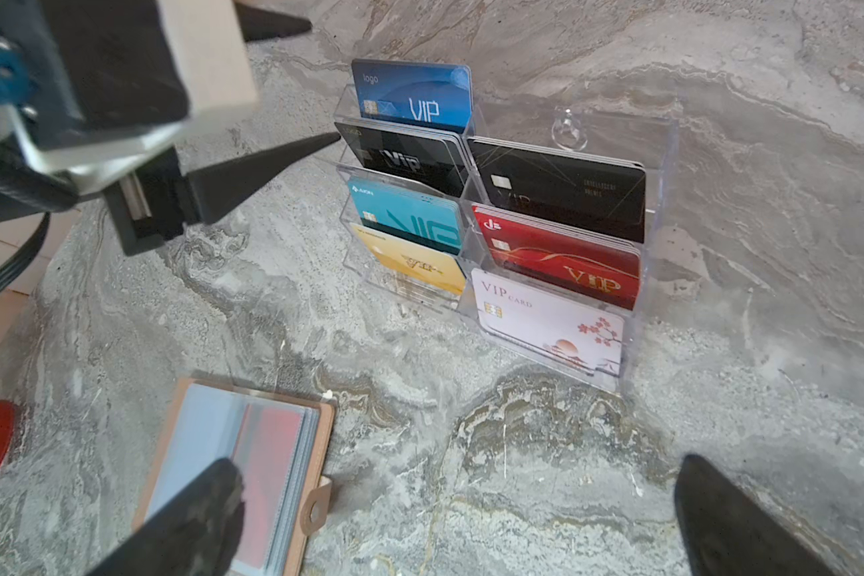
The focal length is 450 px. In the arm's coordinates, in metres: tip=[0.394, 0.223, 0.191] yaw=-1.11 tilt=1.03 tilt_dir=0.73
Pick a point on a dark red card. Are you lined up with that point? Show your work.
Dark red card: pixel (555, 258)
Spot straight below the gripper: (587, 484)
Gap right in the image ≈ 0.007 m (measured in the arm's xy plane; from this camera angle, the point appears left of the landing spot)
Gap up in the image ≈ 0.096 m
Image right, in the arm's axes = (cos(yaw), sin(yaw)) = (cos(-1.11), sin(-1.11)) = (0.445, -0.896)
Image up, in the arm's axes = (-sin(yaw), cos(yaw)) = (0.896, 0.445)
Move = gap right × image right + gap up × image up = 0.007 × (0.445, -0.896) + 0.096 × (0.896, 0.445) = (0.089, 0.036) m
Goal = tip + move = (0.394, 0.223) + (0.089, 0.036) = (0.483, 0.259) m
Length of the move = √(0.089² + 0.036²) = 0.096 m
Lined up (within 0.02 m)? 0.096 ≥ 0.02, so no
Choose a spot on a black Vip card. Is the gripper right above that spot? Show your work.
Black Vip card: pixel (577, 191)
Spot straight below the gripper: (587, 484)
Gap right in the image ≈ 0.026 m (measured in the arm's xy plane; from this camera angle, the point appears left of the landing spot)
Gap up in the image ≈ 0.115 m
Image right, in the arm's axes = (cos(yaw), sin(yaw)) = (cos(-1.11), sin(-1.11)) = (0.445, -0.896)
Image up, in the arm's axes = (-sin(yaw), cos(yaw)) = (0.896, 0.445)
Move = gap right × image right + gap up × image up = 0.026 × (0.445, -0.896) + 0.115 × (0.896, 0.445) = (0.115, 0.028) m
Goal = tip + move = (0.394, 0.223) + (0.115, 0.028) = (0.509, 0.251) m
Length of the move = √(0.115² + 0.028²) = 0.118 m
Lined up (within 0.02 m)? 0.118 ≥ 0.02, so no
